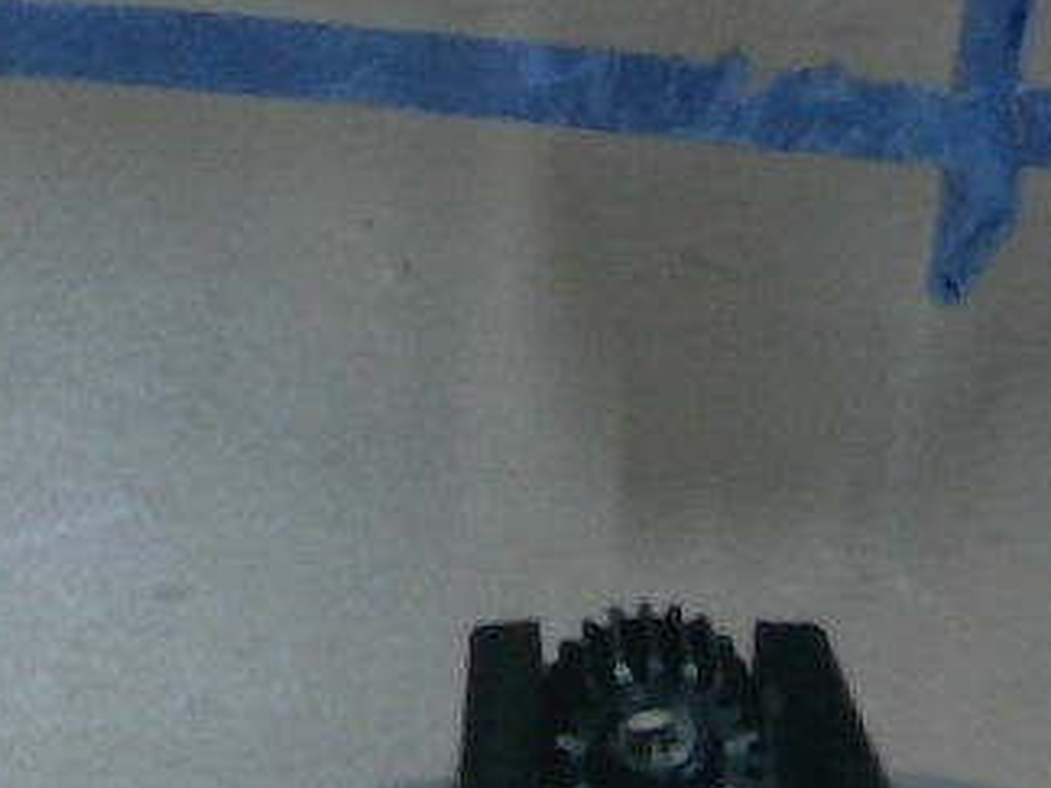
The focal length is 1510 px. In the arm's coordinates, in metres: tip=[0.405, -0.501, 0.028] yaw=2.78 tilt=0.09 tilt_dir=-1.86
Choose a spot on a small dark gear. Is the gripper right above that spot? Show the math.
Small dark gear: pixel (653, 744)
Spot straight below the gripper: (646, 718)
Offset right in the picture ~ 0.000 m
Offset up in the picture ~ 0.000 m
Picture right, in the arm's axes = (cos(yaw), sin(yaw)) = (cos(2.78), sin(2.78)) = (-0.935, 0.354)
Picture up, in the arm's axes = (-sin(yaw), cos(yaw)) = (-0.354, -0.935)
Move = offset right * picture right + offset up * picture up = 0.000 * (-0.935, 0.354) + 0.000 * (-0.354, -0.935) = (0.000, 0.000) m
Goal = tip + move = (0.405, -0.501) + (0.000, 0.000) = (0.405, -0.501) m
Length of the move = sqrt(0.000**2 + 0.000**2) = 0.000 m
Lined up (within 0.02 m)? 0.000 < 0.02, so yes
